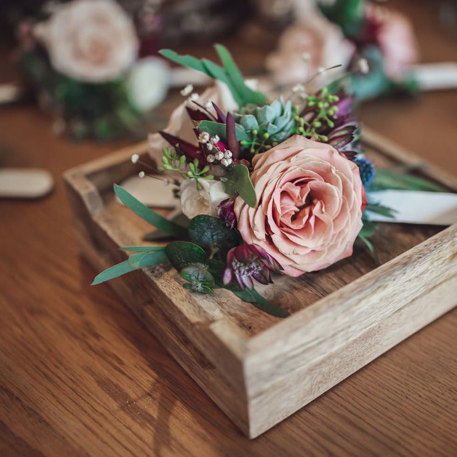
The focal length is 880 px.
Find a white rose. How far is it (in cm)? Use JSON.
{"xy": [89, 39], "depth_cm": 57.6}
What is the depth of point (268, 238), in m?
0.393
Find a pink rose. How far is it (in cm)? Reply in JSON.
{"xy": [303, 205], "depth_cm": 39.7}
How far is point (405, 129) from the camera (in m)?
0.598
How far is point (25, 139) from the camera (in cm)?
60.5
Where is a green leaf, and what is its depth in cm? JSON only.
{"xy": [220, 73], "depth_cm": 43.3}
